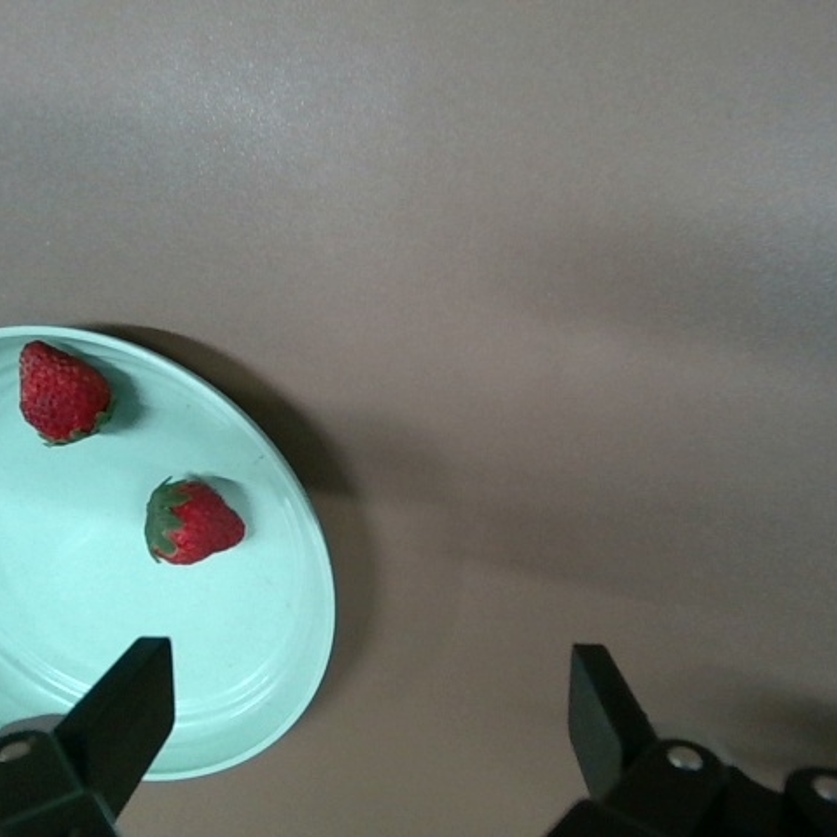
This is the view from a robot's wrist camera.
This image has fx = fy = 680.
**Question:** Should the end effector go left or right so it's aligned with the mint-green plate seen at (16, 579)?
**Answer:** Left

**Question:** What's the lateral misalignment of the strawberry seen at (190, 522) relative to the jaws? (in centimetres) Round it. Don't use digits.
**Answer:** Seven centimetres left

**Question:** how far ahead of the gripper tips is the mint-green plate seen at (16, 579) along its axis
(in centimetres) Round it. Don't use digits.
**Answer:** Thirteen centimetres

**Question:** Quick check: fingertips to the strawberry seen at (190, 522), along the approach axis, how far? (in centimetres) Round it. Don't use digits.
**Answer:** Eight centimetres

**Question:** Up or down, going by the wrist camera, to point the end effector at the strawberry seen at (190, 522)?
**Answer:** Up

